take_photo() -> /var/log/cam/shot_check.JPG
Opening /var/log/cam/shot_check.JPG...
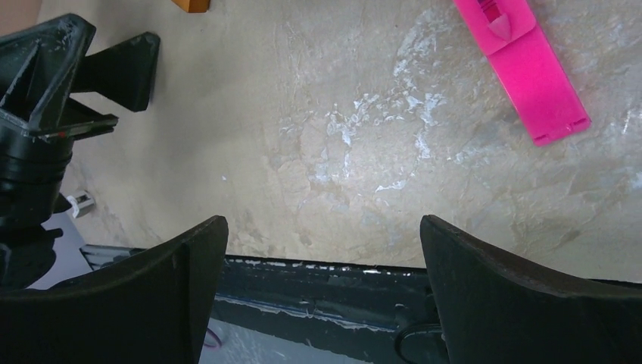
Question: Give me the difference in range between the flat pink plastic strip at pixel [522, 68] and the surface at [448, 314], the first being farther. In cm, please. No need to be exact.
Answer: 4

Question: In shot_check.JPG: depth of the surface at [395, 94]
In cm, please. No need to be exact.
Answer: 21

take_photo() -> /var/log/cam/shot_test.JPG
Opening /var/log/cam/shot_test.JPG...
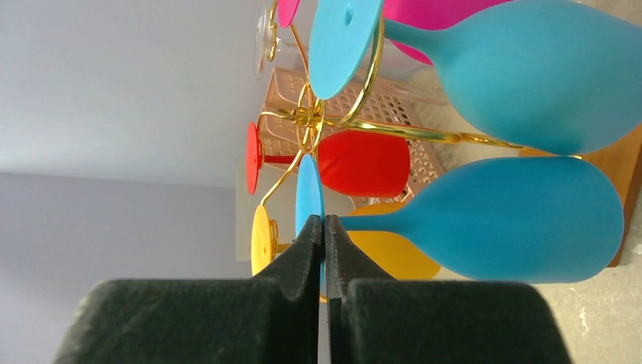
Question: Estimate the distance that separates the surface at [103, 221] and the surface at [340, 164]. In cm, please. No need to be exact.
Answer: 80

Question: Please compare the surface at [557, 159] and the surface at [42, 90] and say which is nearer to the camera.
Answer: surface at [557, 159]

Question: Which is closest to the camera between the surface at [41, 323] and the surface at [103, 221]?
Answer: surface at [41, 323]

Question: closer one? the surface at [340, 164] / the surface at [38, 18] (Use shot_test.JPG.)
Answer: surface at [340, 164]

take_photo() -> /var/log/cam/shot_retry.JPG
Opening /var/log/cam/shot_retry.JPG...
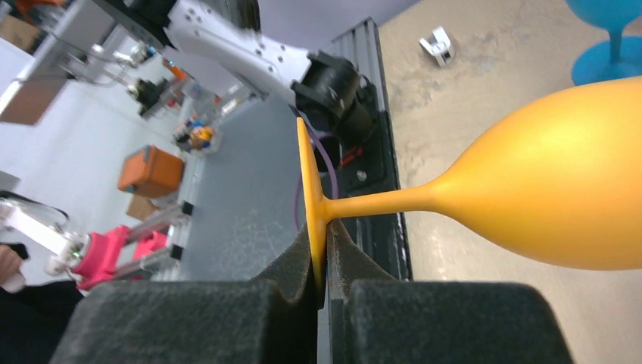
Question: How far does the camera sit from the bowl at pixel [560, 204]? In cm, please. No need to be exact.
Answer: 11

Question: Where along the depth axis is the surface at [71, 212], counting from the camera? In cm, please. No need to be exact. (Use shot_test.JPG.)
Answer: 84

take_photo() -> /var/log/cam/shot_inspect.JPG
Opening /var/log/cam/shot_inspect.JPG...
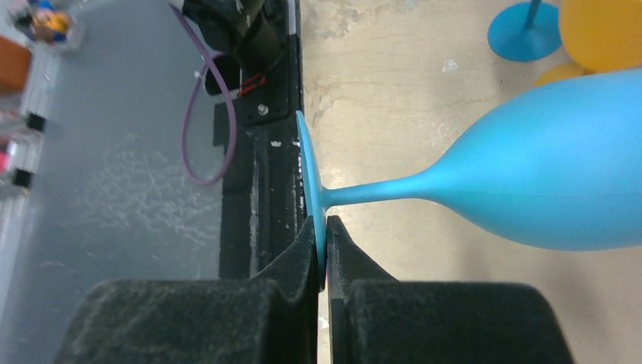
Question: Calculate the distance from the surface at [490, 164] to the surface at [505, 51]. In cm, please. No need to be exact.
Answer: 29

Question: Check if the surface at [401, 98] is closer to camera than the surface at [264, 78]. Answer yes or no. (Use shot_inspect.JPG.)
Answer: Yes

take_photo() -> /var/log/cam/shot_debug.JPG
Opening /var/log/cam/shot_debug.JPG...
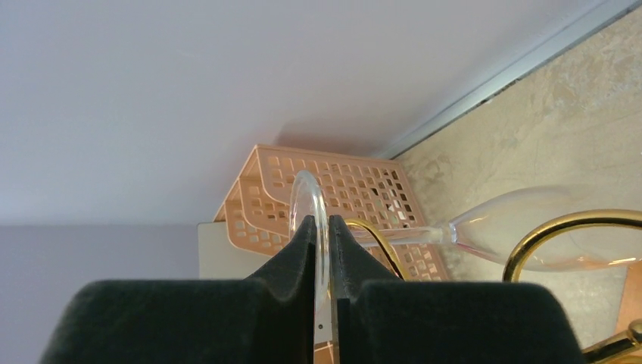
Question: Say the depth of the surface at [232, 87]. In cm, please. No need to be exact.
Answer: 37

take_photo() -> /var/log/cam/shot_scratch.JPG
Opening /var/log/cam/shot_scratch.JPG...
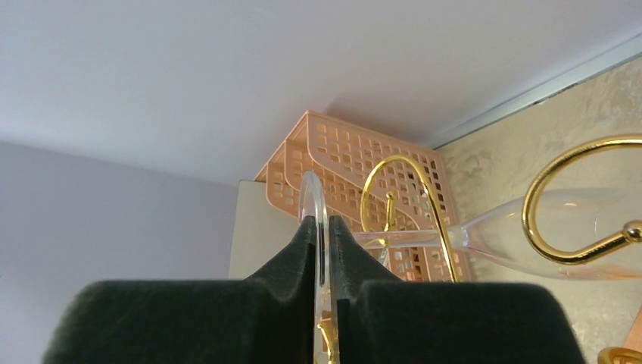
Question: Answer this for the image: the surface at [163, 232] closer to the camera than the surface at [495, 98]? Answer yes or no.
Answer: No

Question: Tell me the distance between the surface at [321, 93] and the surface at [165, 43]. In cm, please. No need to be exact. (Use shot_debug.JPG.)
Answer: 19

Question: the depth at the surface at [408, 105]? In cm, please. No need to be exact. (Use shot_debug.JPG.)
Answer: 49

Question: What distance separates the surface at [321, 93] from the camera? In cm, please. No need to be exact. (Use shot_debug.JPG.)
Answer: 42

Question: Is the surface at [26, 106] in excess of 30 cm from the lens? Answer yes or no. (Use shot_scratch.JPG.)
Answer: Yes

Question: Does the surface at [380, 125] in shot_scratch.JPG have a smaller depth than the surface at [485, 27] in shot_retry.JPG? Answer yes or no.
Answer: No

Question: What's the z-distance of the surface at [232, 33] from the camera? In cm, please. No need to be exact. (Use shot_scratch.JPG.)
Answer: 38

